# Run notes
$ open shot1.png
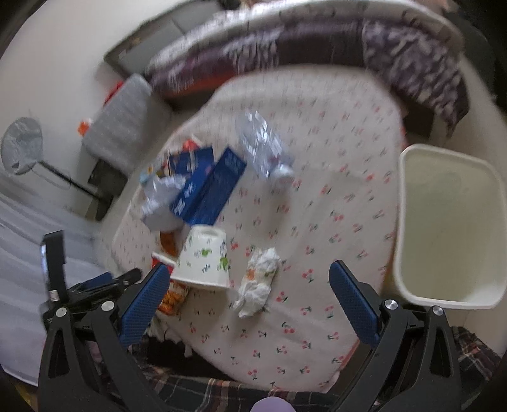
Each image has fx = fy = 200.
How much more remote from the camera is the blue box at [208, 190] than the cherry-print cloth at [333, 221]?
approx. 7.6 centimeters
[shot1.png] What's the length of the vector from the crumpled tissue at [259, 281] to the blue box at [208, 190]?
approx. 16.6 centimeters
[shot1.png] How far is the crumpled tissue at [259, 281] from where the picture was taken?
approx. 21.7 centimeters
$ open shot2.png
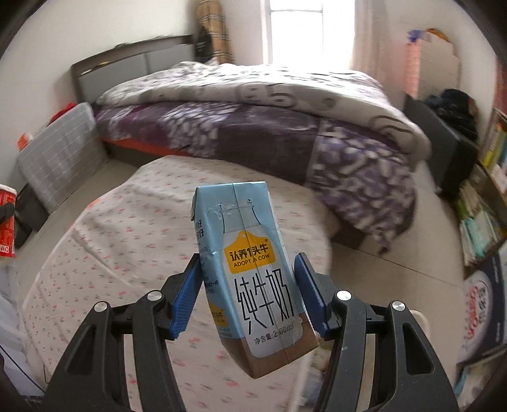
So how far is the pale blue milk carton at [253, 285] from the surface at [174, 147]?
approx. 64.3 centimeters
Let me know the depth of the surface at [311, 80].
approx. 81.2 centimeters
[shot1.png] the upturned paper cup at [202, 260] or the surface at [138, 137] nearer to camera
the upturned paper cup at [202, 260]
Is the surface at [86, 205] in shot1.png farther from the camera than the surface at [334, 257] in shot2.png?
yes
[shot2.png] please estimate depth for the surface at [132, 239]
approx. 34.1 centimeters
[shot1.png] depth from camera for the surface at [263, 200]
approx. 29.8 centimeters
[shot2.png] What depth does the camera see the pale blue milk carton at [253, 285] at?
approx. 9.6 centimeters
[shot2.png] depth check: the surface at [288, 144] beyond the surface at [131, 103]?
no
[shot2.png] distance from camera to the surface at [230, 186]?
approx. 11.5 centimeters
